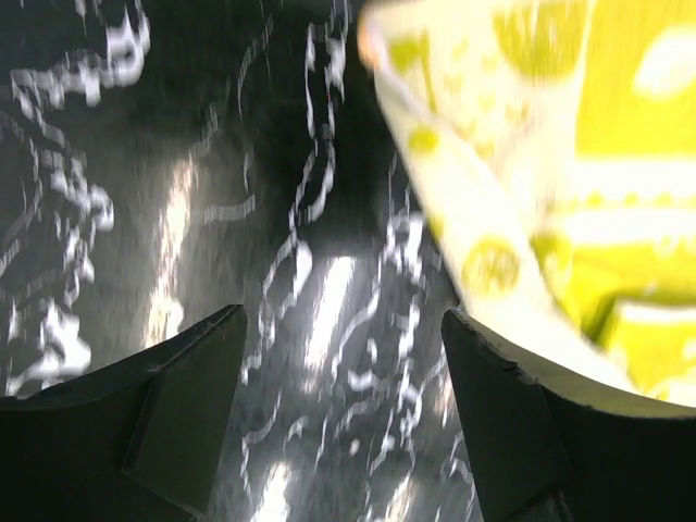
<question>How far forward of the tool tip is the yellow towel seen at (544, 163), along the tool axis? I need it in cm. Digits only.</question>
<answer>9.6</answer>
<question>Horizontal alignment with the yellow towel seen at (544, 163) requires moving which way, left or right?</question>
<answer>right</answer>
